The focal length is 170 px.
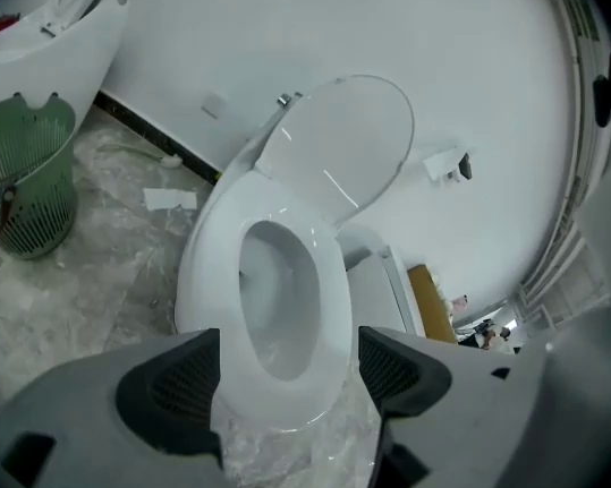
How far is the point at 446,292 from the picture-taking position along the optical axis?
191.2 centimetres

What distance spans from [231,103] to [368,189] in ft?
2.134

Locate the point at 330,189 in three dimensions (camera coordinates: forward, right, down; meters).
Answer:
(0.479, 0.073, -0.157)

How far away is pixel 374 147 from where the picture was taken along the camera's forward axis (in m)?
0.424

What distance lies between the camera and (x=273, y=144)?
0.375 metres

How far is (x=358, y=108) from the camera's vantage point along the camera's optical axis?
13.98 inches

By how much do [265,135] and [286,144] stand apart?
0.055 m

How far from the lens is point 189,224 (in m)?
0.610

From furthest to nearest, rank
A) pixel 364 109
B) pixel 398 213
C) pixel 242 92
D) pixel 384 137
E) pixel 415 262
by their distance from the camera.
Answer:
1. pixel 415 262
2. pixel 398 213
3. pixel 242 92
4. pixel 384 137
5. pixel 364 109

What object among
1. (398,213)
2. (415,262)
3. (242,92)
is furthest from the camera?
(415,262)

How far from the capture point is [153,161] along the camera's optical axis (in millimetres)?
575

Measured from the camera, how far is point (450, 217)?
1025 mm

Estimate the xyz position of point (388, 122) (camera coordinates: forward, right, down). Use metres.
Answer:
(0.386, 0.229, -0.327)

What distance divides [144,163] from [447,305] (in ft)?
6.910

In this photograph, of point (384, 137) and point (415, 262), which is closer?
point (384, 137)

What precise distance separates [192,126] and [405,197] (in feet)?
3.861

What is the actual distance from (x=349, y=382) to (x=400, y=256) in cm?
100.0

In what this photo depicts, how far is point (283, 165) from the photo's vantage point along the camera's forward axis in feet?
1.359

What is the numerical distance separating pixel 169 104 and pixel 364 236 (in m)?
1.317

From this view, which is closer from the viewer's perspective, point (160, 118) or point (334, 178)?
point (334, 178)

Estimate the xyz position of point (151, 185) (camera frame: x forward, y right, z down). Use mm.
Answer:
(532, -636, -250)

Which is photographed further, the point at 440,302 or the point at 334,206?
the point at 440,302

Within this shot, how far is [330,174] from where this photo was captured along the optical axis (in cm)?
45.3
